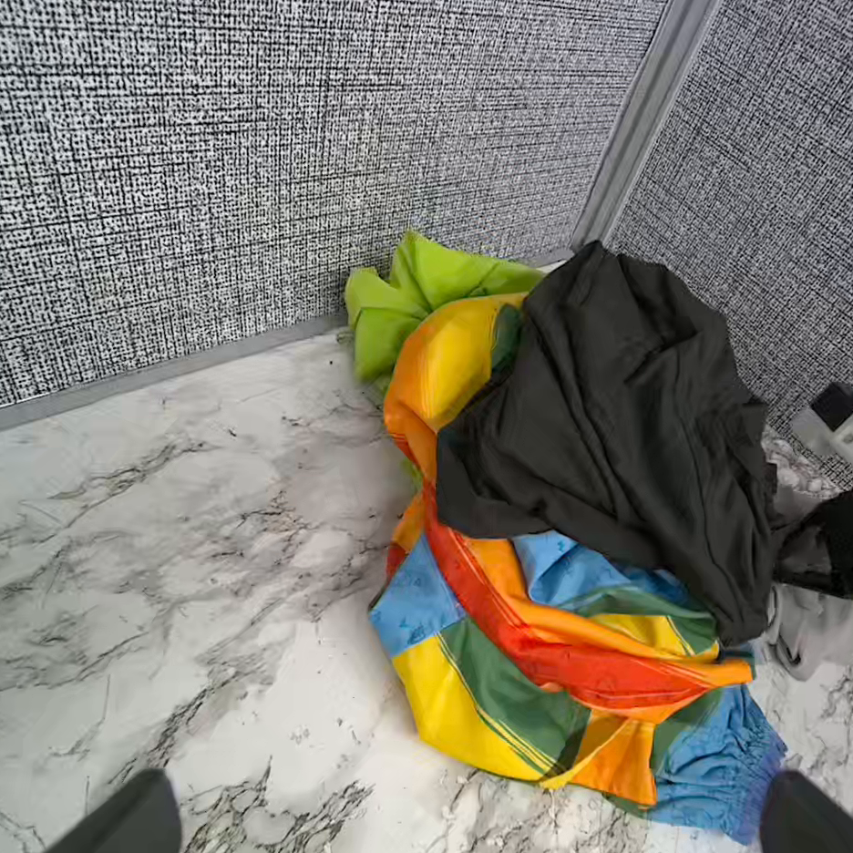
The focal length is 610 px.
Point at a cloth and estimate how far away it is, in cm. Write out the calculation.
Location: (603, 446)
Edges: (595, 550), (702, 302)
Size in the image = √((702 - 595)² + (550 - 302)²) = 270 px
True size ≈ 16.6 cm
Depth = focal length · true size / size in the image = 610 · 16.6 / 270 = 37.5 cm
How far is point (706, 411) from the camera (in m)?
0.381
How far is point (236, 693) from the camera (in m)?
0.352
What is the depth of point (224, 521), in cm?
41.5
